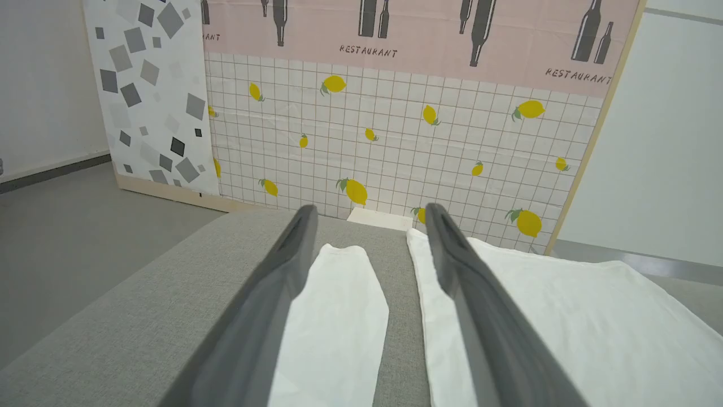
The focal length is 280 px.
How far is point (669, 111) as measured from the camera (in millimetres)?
862

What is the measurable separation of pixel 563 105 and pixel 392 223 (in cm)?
62.0

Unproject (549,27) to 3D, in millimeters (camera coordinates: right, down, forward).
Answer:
(510, -447, 726)

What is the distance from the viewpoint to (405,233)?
477 mm

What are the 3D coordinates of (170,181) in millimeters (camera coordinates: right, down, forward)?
(-838, -55, 1216)

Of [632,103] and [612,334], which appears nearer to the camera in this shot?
[612,334]

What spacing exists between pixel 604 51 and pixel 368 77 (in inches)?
25.64

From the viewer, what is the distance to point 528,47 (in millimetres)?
752

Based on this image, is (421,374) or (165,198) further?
(165,198)

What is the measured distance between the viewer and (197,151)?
3.656ft

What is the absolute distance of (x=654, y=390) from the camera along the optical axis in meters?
0.231

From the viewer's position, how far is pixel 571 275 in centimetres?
40.1

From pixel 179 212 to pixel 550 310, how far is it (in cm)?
133.9

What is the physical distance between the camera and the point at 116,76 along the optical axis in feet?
3.461

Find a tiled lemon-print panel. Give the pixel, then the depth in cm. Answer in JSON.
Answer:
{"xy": [395, 136], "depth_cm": 92.1}

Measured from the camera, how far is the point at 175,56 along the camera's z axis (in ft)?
3.191

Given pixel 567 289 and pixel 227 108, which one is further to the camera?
pixel 227 108

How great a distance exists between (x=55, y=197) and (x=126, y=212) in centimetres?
41.5
